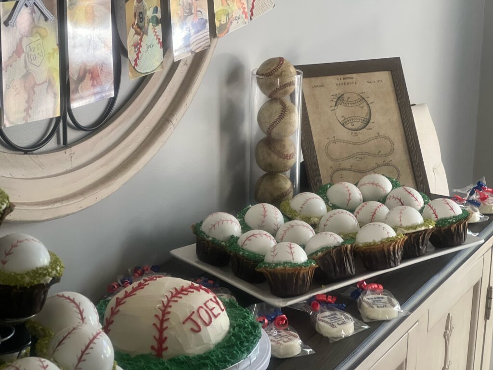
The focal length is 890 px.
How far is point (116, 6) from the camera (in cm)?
120.7
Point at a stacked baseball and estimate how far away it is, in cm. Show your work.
Pixel: (275, 130)
Edges: (274, 203), (278, 57)
Size in the image = sqrt((278 - 274)^2 + (203 - 57)^2) = 146 px
Physical size: about 24.5 cm
Depth = focal length * physical size / size in the image = 890 * 24.5 / 146 = 149.3 cm
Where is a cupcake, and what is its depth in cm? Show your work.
Pixel: (288, 270)
Edges: (273, 246), (302, 293)
Size in the image = sqrt((302 - 273)^2 + (293 - 246)^2) = 55 px
Physical size: about 7.5 cm
Depth = focal length * physical size / size in the image = 890 * 7.5 / 55 = 121.4 cm
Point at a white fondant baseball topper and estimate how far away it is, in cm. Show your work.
Pixel: (165, 319)
Edges: (105, 317), (228, 319)
Size in the image = sqrt((228 - 105)^2 + (319 - 317)^2) = 123 px
Physical size: about 14.6 cm
Depth = focal length * physical size / size in the image = 890 * 14.6 / 123 = 105.6 cm
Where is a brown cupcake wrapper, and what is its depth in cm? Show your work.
Pixel: (289, 280)
Edges: (267, 281), (312, 279)
Size in the image = sqrt((312 - 267)^2 + (281 - 279)^2) = 45 px
Physical size: about 6.2 cm
Depth = focal length * physical size / size in the image = 890 * 6.2 / 45 = 122.6 cm
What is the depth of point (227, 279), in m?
1.280
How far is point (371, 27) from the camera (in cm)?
195.3
